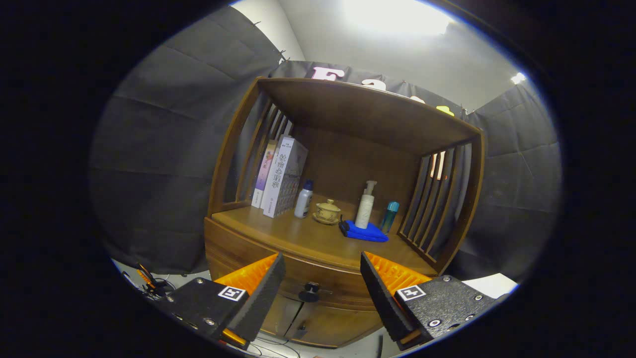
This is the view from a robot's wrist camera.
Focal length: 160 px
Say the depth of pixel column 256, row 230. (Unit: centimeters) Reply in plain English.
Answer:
I'd say 32.3 centimetres.
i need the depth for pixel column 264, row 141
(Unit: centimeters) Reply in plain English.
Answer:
44.2 centimetres from the camera.
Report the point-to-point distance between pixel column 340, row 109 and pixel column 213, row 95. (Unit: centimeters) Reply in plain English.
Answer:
It's about 85.3 centimetres.
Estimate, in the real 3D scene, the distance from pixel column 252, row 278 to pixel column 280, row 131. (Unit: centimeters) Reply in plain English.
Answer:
Around 51.9 centimetres.
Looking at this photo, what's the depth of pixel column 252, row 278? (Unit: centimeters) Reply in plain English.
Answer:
Around 9.0 centimetres.
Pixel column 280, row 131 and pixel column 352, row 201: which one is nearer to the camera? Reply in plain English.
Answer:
Pixel column 280, row 131 is in front.
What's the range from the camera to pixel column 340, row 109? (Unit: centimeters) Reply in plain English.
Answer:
Depth: 38.2 centimetres.
